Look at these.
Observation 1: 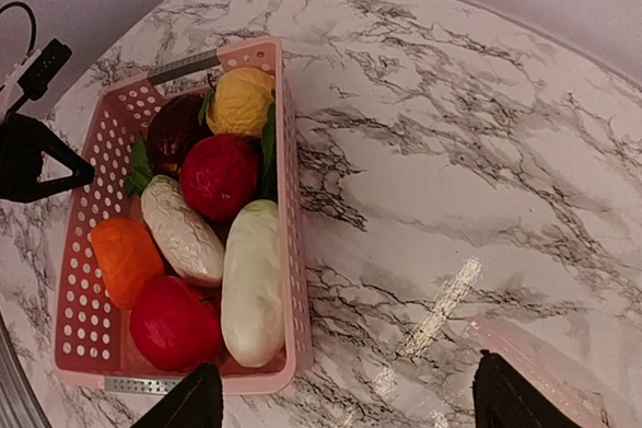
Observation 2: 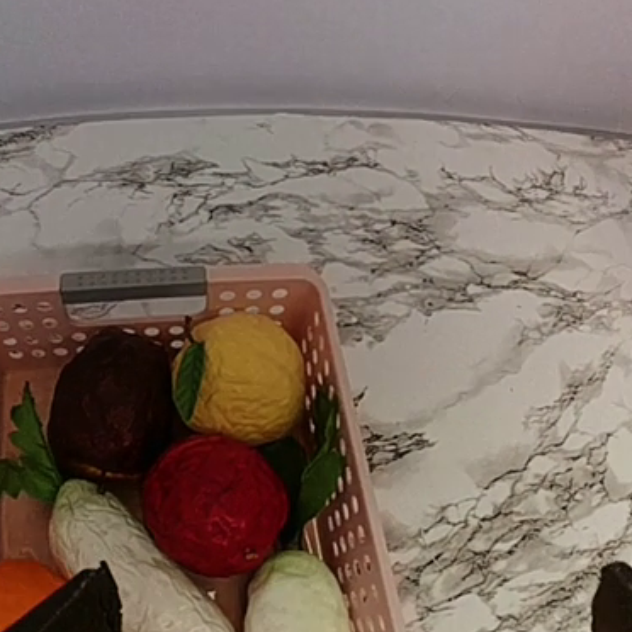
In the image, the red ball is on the left.
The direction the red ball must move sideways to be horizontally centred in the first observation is right.
